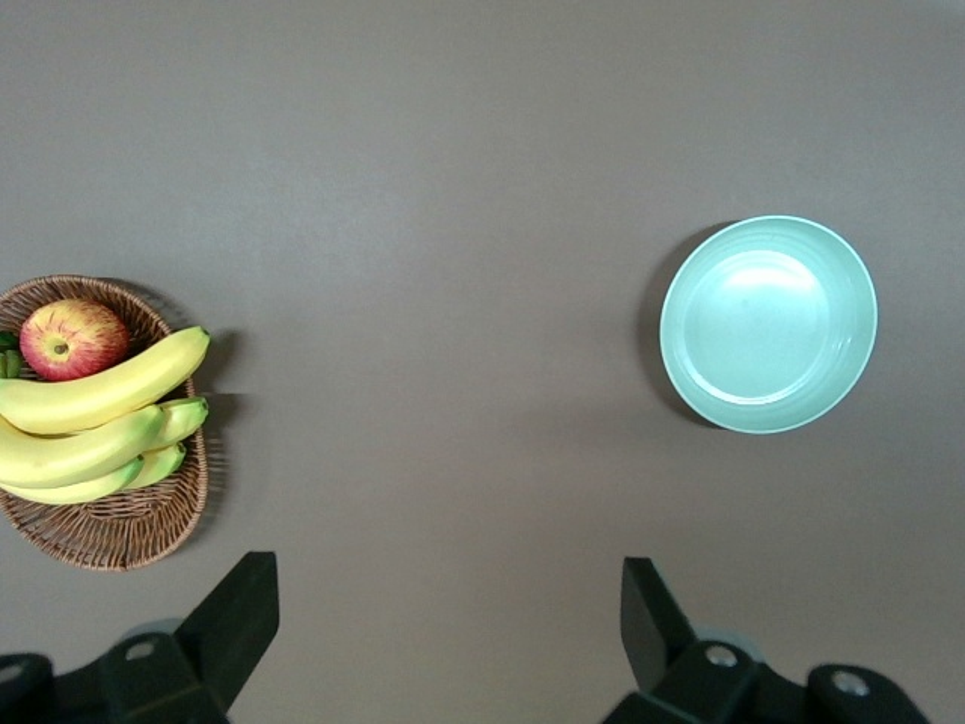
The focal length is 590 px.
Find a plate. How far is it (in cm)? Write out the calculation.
Position in the image: (769, 325)
Edge pixels: (659, 325), (878, 325)
Apparent size = 878 - 659 = 219 px
Real size ≈ 19.8 cm
Depth = focal length · real size / apparent size = 590 · 19.8 / 219 = 53.3 cm
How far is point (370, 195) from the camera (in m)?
0.529
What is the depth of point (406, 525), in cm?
58.2
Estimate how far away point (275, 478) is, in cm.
57.3
